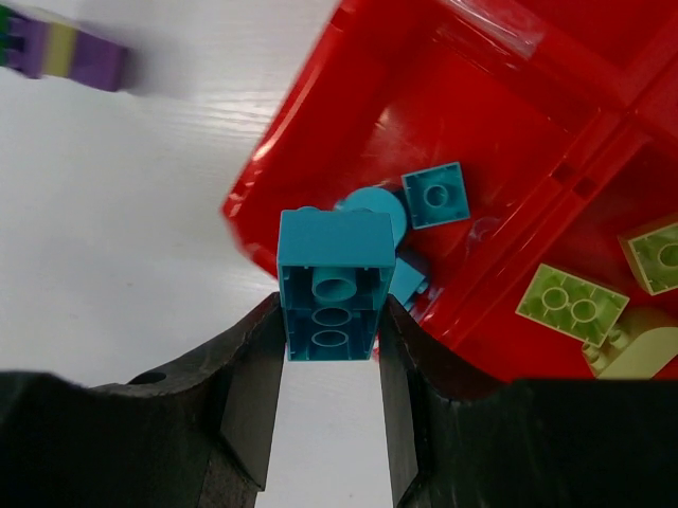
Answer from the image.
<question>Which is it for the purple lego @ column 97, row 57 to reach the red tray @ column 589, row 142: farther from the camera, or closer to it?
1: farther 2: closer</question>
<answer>2</answer>
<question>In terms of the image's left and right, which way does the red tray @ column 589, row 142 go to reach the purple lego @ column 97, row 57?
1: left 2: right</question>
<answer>1</answer>
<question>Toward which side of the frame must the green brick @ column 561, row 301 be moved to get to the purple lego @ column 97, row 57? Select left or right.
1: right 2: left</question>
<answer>2</answer>
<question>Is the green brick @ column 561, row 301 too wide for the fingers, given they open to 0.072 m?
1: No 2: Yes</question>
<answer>1</answer>
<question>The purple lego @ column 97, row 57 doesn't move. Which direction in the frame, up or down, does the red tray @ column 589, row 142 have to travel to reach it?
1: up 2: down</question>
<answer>1</answer>
